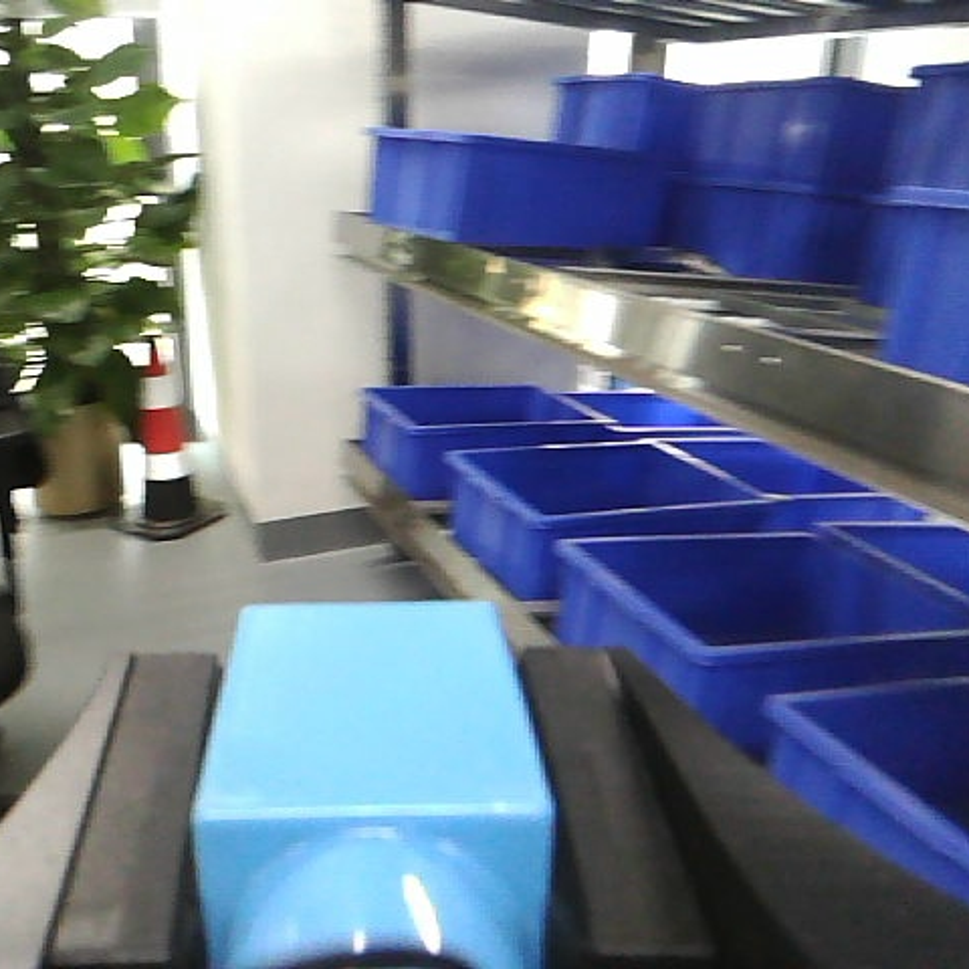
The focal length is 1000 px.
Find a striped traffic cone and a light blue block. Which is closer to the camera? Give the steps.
Striped traffic cone: at (174, 513), depth ~ 268.4 cm
Light blue block: at (376, 806), depth ~ 8.2 cm
Comparison: 8.2 < 268.4
Closer: light blue block
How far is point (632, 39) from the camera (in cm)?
208.4
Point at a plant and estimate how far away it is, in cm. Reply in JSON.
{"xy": [67, 221], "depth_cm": 256.0}
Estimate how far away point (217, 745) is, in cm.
9.0
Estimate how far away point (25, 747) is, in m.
1.821
